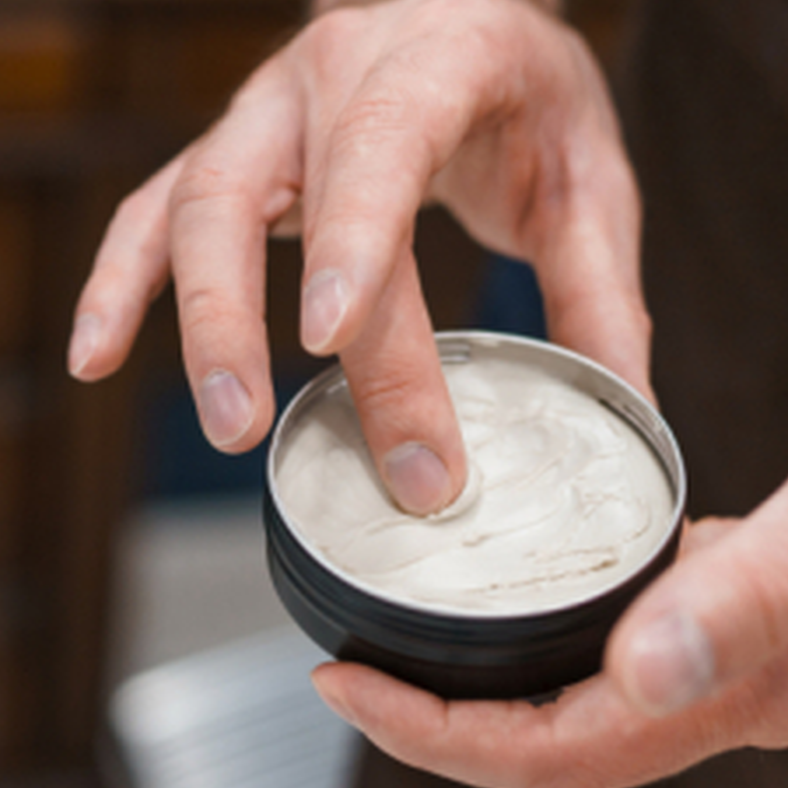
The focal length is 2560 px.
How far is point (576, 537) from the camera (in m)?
0.515
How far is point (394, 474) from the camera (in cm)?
52.6
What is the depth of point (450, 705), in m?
0.497
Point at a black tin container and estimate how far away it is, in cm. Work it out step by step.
Position in the image: (453, 632)
Edges: (320, 646), (684, 460)
Size in the image = √((684 − 320)² + (646 − 460)²) = 409 px
Physical size ≈ 7.8 cm
Depth = focal length × physical size / size in the image = 2560 × 7.8 / 409 = 48.8 cm
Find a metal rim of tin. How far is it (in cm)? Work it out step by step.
Position in the image: (551, 365)
Edges: (267, 492), (674, 446)
Size in the image = √((674 − 267)² + (492 − 446)²) = 410 px
Physical size ≈ 8.6 cm
Depth = focal length × physical size / size in the image = 2560 × 8.6 / 410 = 53.7 cm
